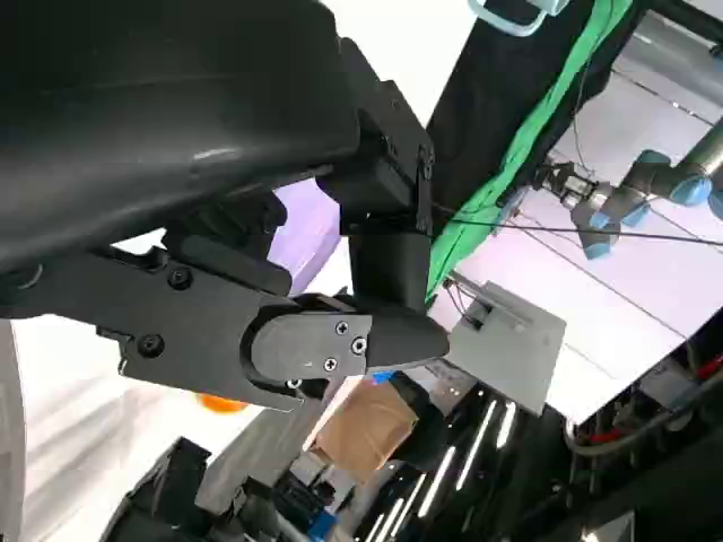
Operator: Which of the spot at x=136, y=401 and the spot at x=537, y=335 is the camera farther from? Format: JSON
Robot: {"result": "spot at x=537, y=335"}
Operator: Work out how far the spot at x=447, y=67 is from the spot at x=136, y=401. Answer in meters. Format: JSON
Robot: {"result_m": 0.496}
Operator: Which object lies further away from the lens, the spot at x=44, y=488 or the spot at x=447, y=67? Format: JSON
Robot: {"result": "spot at x=447, y=67"}
